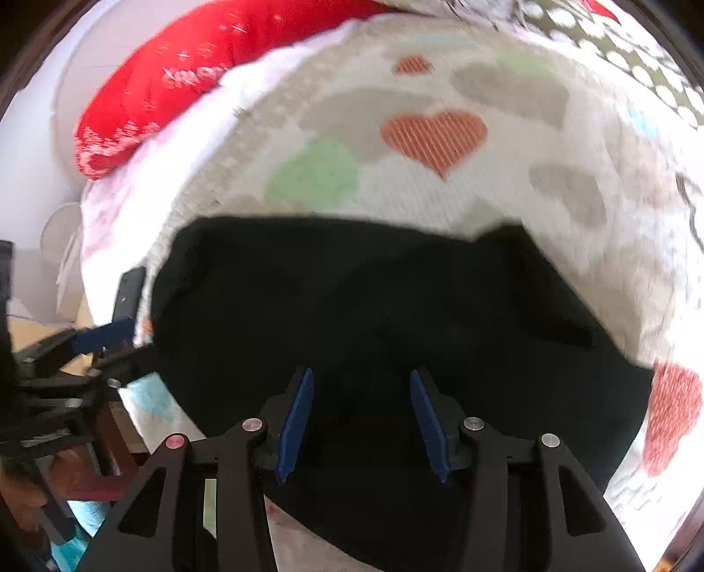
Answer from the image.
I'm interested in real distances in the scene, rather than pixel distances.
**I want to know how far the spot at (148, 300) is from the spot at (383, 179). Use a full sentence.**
A string stretched from the spot at (148, 300) to the spot at (383, 179) would measure 29.1 cm.

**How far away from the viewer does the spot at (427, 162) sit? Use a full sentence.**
The photo places the spot at (427, 162) at a depth of 18.4 cm.

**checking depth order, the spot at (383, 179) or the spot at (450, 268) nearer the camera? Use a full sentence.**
Comparing the spot at (383, 179) and the spot at (450, 268), the smaller distance from the camera belongs to the spot at (450, 268).

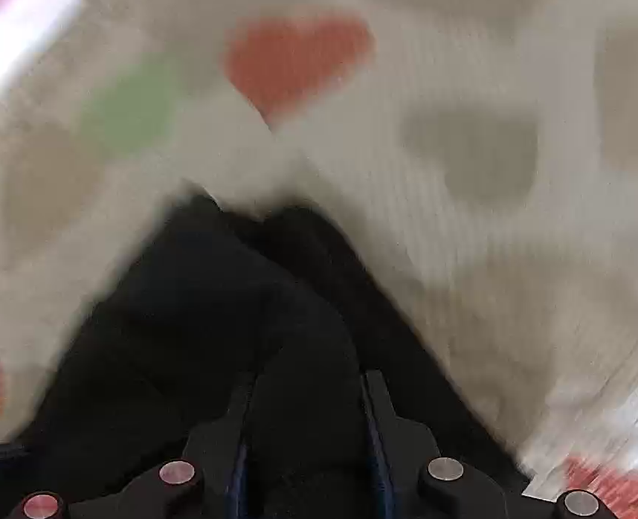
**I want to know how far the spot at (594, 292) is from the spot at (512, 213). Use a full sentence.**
A string stretched from the spot at (594, 292) to the spot at (512, 213) would measure 4.9 cm.

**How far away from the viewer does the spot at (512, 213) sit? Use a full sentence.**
The photo places the spot at (512, 213) at a depth of 18.2 cm.

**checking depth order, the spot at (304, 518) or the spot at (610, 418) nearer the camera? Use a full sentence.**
Comparing the spot at (304, 518) and the spot at (610, 418), the smaller distance from the camera belongs to the spot at (304, 518).

